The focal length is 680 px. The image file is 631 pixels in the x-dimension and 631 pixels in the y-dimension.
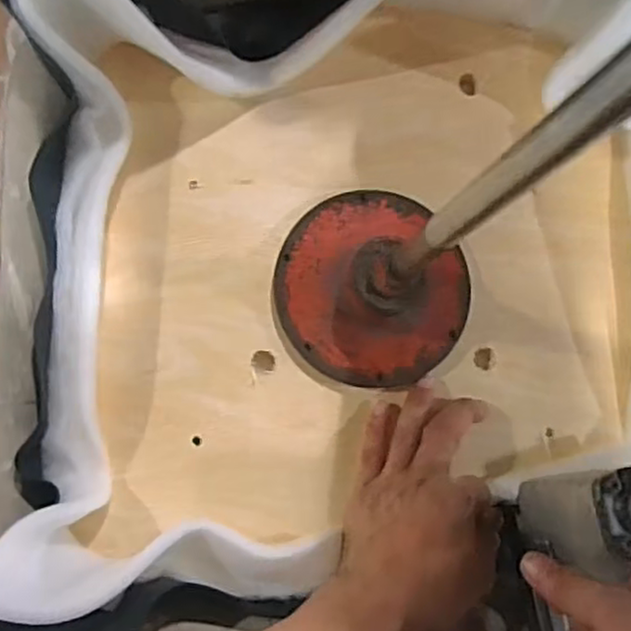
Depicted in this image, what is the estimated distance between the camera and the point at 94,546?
461 millimetres

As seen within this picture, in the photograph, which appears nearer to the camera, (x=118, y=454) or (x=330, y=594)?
(x=330, y=594)

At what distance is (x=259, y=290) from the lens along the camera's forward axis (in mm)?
512

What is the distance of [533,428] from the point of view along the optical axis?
1.744ft

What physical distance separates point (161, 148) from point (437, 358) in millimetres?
264

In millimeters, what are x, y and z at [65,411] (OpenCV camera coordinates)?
(-171, 66, 449)

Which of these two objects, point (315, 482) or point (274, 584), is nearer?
point (274, 584)

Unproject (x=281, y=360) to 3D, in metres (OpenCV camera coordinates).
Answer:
(-0.026, 0.034, 0.503)

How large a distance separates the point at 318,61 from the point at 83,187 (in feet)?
0.661

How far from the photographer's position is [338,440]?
500mm

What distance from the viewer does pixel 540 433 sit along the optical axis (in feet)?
1.745

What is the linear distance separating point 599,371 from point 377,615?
27.7 centimetres

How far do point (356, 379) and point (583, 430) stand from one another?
18.2 cm

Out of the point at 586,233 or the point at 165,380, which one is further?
the point at 586,233

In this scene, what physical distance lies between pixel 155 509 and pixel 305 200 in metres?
0.253

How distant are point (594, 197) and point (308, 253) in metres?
0.251

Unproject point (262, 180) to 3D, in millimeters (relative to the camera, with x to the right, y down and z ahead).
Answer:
(-42, -100, 520)

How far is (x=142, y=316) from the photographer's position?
0.493 m

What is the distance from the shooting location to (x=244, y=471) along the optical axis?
485mm

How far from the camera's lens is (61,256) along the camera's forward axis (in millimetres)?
465

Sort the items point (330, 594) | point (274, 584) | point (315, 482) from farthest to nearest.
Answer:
point (315, 482) > point (274, 584) > point (330, 594)

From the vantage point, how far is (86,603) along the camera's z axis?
379mm

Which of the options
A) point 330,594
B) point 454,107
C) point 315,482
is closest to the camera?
point 330,594
